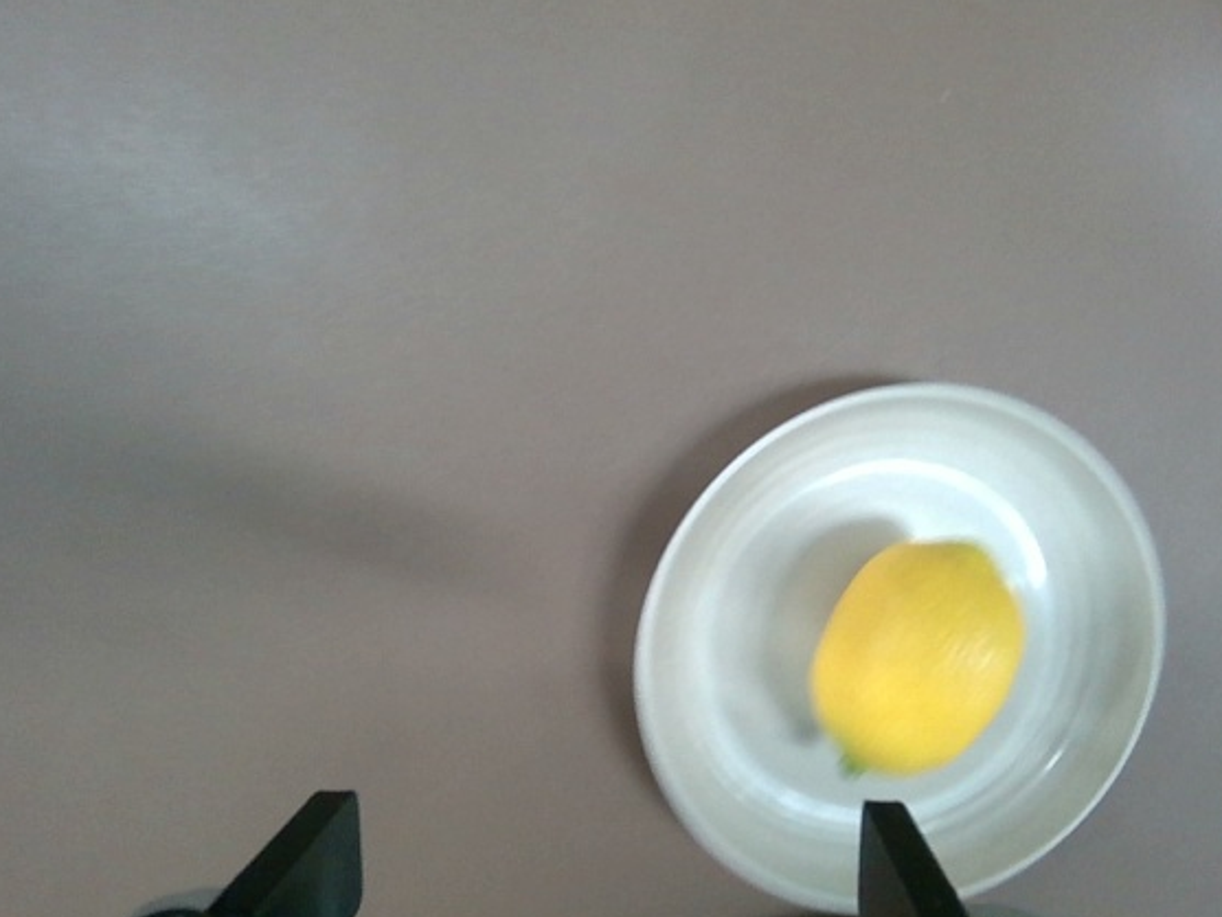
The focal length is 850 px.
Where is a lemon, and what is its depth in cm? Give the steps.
Position in the image: (918, 654)
Endpoints: (862, 770), (975, 544)
Apparent span = √((975 − 862)² + (770 − 544)²) = 253 px
Real span ≈ 8.5 cm
Depth = focal length × real span ÷ apparent span = 850 × 8.5 ÷ 253 = 28.6 cm
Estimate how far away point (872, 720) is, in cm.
27.5
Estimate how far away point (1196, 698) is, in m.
0.355
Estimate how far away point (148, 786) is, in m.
0.307
